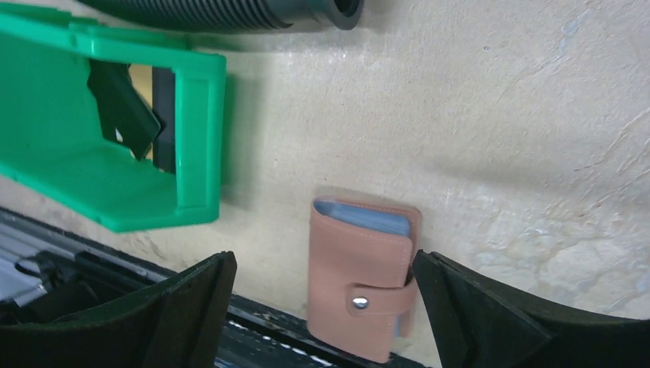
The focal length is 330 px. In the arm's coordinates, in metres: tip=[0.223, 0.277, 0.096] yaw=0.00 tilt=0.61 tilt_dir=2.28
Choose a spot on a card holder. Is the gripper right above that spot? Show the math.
Card holder: pixel (362, 293)
Going straight down, the gripper lands at: (381, 187)
Offset right in the picture: about 0.000 m
Offset up in the picture: about -0.063 m
Picture right, in the arm's axes = (cos(yaw), sin(yaw)) = (cos(0.00), sin(0.00)) = (1.000, 0.000)
Picture up, in the arm's axes = (-sin(yaw), cos(yaw)) = (0.000, 1.000)
Move = offset right * picture right + offset up * picture up = 0.000 * (1.000, 0.000) + (-0.063) * (0.000, 1.000) = (0.000, -0.063) m
Target = tip + move = (0.223, 0.277) + (0.000, -0.063) = (0.223, 0.214) m
Distance to move = sqrt(0.000^2 + (-0.063)^2) = 0.063 m
Lined up (within 0.02 m)? 0.063 >= 0.02, so no
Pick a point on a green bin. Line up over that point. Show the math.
Green bin: pixel (60, 157)
Going straight down, the gripper lands at: (381, 187)
Offset right in the picture: about -0.258 m
Offset up in the picture: about 0.006 m
Picture right, in the arm's axes = (cos(yaw), sin(yaw)) = (cos(0.00), sin(0.00)) = (1.000, 0.000)
Picture up, in the arm's axes = (-sin(yaw), cos(yaw)) = (0.000, 1.000)
Move = offset right * picture right + offset up * picture up = -0.258 * (1.000, 0.000) + 0.006 * (0.000, 1.000) = (-0.258, 0.006) m
Target = tip + move = (0.223, 0.277) + (-0.258, 0.006) = (-0.035, 0.283) m
Distance to move = sqrt((-0.258)^2 + 0.006^2) = 0.258 m
Lined up before moving (within 0.02 m)? 0.258 >= 0.02, so no
